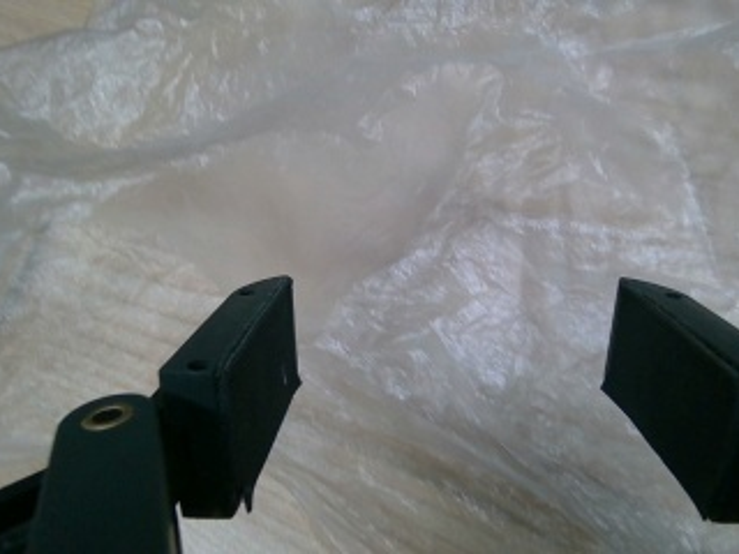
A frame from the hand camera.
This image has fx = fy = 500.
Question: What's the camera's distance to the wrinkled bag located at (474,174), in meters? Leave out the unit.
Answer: 0.156

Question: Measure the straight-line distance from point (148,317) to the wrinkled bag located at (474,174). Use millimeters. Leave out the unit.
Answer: 109

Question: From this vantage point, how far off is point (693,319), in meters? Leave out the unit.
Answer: 0.076

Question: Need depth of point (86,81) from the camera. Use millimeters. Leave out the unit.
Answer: 206

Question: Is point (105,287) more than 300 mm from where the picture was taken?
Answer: no

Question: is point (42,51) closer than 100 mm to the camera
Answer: no

